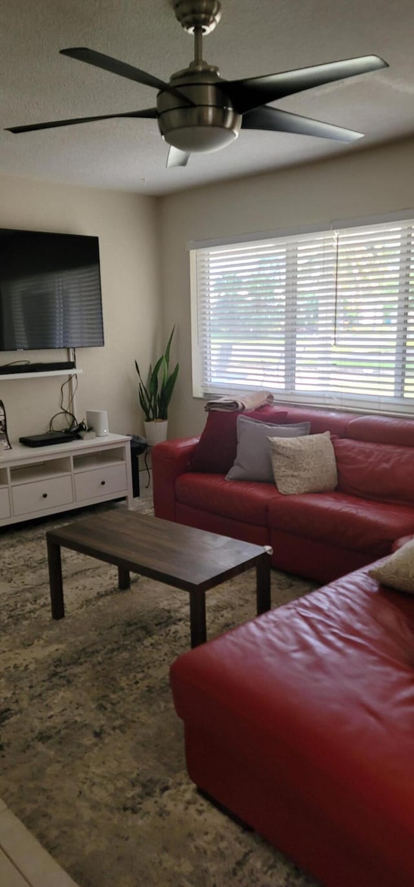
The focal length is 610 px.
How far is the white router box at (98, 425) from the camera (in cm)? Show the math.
Endpoints: (97, 410), (97, 436)
True size ≈ 19.6 cm
Size in pixels = 436 - 410 = 26 px
Distance = focal length × true size / size in pixels = 610 × 19.6 / 26 = 459.8 cm
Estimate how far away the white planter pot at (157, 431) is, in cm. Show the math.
Endpoints: (155, 420), (155, 445)
True size ≈ 21.2 cm
Size in pixels = 445 - 420 = 25 px
Distance = focal length × true size / size in pixels = 610 × 21.2 / 25 = 517.3 cm
